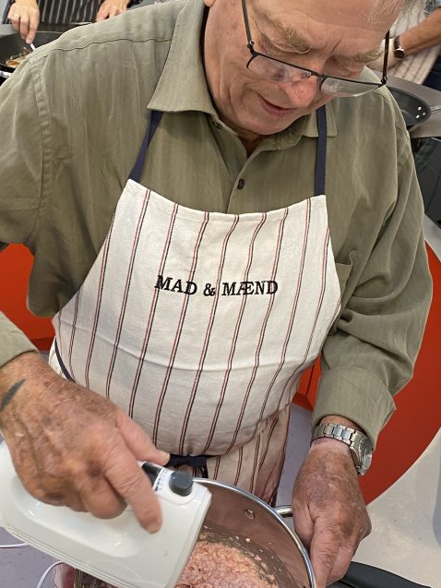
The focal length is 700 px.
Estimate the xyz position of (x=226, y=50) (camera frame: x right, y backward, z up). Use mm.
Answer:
(8, -895, 314)

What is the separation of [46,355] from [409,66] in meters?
2.05

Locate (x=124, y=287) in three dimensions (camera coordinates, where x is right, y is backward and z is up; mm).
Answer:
(-145, -1046, 10)

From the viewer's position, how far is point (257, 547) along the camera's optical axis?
0.91 metres

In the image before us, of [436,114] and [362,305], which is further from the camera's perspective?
[436,114]

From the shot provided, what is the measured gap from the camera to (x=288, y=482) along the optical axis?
2.35 metres

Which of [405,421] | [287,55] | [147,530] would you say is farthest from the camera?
[405,421]

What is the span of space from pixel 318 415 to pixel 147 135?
0.50 m

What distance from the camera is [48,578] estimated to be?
1.98m

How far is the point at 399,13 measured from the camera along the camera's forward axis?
83cm

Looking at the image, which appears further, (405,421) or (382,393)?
(405,421)

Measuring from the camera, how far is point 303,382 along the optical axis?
8.27 ft

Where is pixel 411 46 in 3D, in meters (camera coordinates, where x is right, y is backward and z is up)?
(0.81, -2.97, 1.05)

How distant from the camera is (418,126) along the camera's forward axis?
86.0 inches

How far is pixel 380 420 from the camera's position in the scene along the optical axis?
1.10 metres

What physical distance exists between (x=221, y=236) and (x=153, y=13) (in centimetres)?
34

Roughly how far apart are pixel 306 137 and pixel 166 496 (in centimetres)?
60

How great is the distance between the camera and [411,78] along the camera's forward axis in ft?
10.5

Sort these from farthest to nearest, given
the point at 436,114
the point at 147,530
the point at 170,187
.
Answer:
the point at 436,114 → the point at 170,187 → the point at 147,530

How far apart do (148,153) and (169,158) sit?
1.2 inches

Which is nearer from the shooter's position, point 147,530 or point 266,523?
point 147,530

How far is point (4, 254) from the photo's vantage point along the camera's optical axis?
2.30 metres

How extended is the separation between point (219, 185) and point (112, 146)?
6.4 inches
